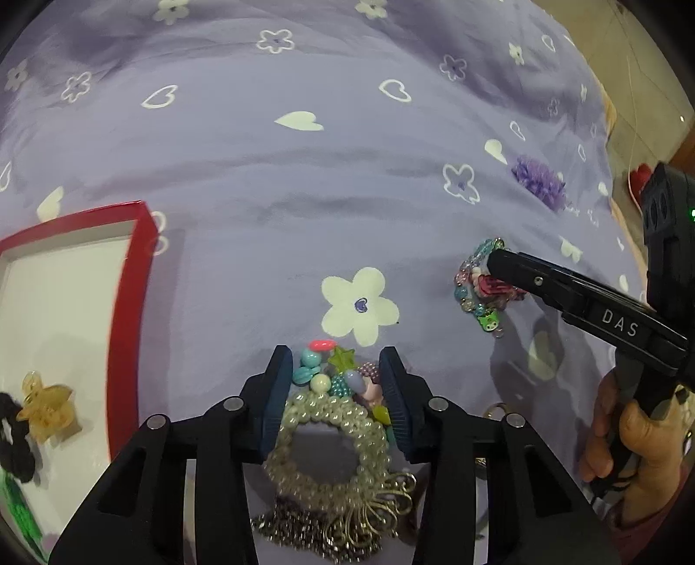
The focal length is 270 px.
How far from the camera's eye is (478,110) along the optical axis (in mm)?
275

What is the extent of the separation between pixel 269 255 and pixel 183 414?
9.5 cm

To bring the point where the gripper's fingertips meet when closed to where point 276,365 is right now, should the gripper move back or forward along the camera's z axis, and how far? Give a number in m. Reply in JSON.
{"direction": "back", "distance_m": 0.031}

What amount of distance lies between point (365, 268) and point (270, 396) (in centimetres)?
9.1

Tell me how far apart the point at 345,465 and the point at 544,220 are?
0.28m

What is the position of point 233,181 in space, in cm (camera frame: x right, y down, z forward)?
(-6.6, -6.8, 15.6)

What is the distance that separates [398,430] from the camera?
0.08 metres

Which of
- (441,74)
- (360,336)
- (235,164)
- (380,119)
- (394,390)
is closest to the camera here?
(394,390)

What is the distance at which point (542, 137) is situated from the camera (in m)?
0.32

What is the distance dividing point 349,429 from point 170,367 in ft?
0.30

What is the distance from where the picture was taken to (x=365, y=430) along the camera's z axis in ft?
0.36

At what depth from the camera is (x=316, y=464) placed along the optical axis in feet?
0.34

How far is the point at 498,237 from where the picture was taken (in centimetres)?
18.5

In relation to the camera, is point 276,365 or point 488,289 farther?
point 488,289

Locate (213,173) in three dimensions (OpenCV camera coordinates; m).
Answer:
(-0.082, -0.076, 0.156)

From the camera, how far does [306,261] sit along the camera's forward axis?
14.6 cm

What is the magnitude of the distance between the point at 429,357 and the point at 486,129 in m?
0.31

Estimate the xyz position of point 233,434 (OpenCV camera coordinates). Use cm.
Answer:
(-3.0, 4.4, 6.6)

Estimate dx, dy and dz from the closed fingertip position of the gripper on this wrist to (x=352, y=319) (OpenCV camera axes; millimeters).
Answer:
(9, -18, 8)

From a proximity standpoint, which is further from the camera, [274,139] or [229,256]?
[274,139]

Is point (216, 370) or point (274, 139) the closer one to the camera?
point (216, 370)

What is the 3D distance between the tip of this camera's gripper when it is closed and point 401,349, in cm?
3.6

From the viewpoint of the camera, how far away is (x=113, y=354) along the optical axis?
0.280ft

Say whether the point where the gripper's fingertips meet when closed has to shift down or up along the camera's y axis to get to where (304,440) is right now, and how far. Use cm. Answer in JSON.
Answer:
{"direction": "down", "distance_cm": 3.6}

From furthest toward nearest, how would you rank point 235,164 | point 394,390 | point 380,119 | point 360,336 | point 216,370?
point 380,119 > point 235,164 > point 360,336 > point 216,370 > point 394,390

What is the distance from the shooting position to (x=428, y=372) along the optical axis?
13.4 cm

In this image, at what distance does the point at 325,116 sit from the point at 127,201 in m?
0.17
